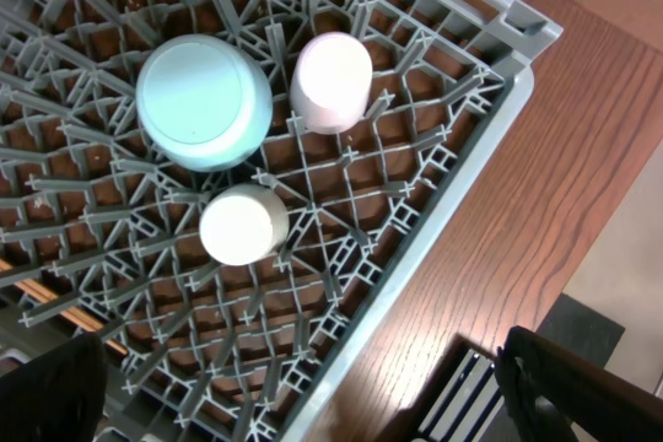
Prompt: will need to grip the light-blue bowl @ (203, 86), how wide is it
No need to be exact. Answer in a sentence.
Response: The physical width of the light-blue bowl @ (203, 86) comes out to 11 cm.

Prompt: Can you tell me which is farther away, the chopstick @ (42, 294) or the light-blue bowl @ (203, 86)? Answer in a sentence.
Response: Of the pair the chopstick @ (42, 294) and the light-blue bowl @ (203, 86), the one farther out is the chopstick.

